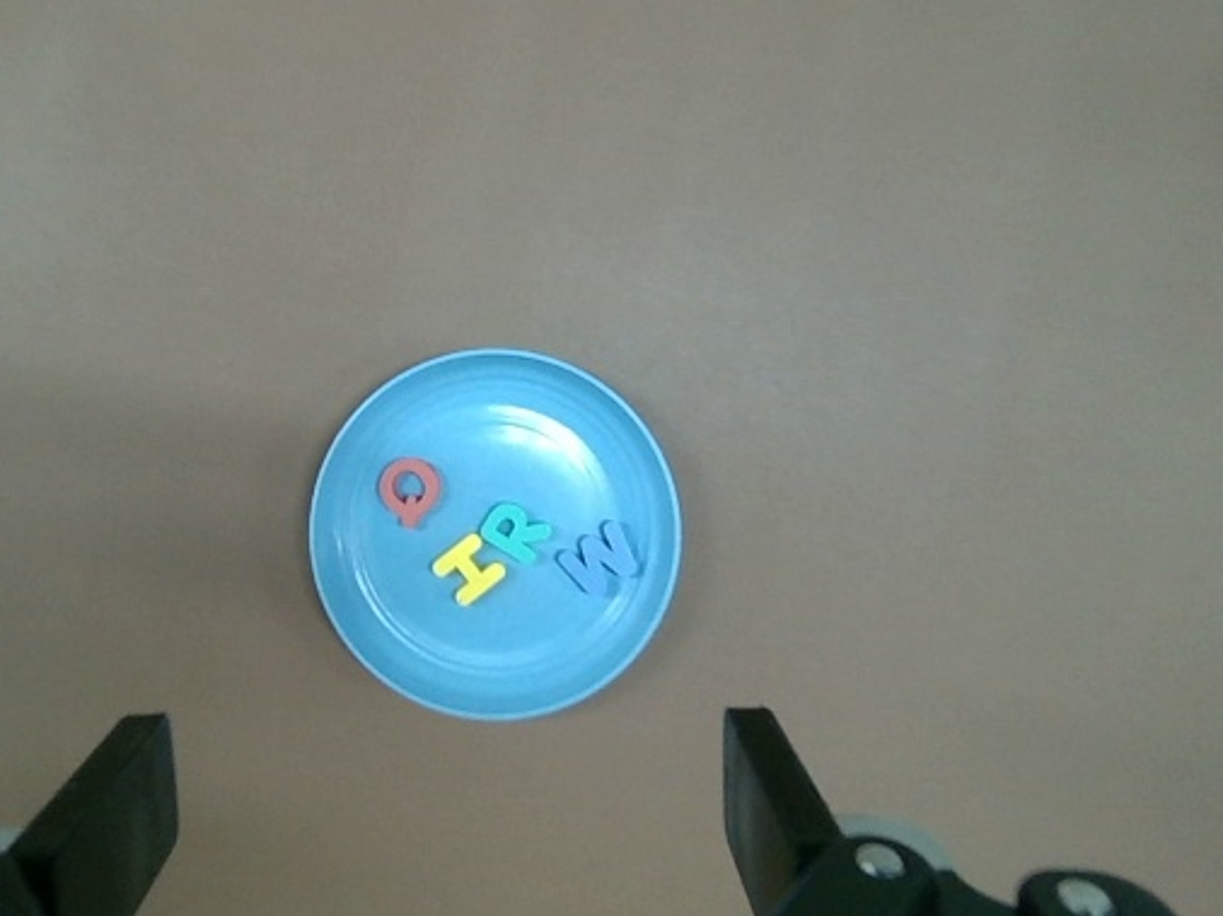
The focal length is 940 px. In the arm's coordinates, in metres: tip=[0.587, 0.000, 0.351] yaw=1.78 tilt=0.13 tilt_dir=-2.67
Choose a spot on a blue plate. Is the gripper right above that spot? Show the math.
Blue plate: pixel (494, 518)
Where the gripper would land: (509, 497)
Error right in the picture: about -0.008 m
Error up in the picture: about -0.010 m
Picture right, in the arm's axes = (cos(yaw), sin(yaw)) = (cos(1.78), sin(1.78)) = (-0.208, 0.978)
Picture up, in the arm's axes = (-sin(yaw), cos(yaw)) = (-0.978, -0.208)
Move = error right * picture right + error up * picture up = -0.008 * (-0.208, 0.978) + (-0.010) * (-0.978, -0.208) = (0.011, -0.006) m
New position = tip + move = (0.587, 0.000) + (0.011, -0.006) = (0.598, -0.006) m
Distance to move = sqrt(0.011^2 + (-0.006)^2) = 0.013 m
Lined up (within 0.02 m)? 0.013 < 0.02, so yes
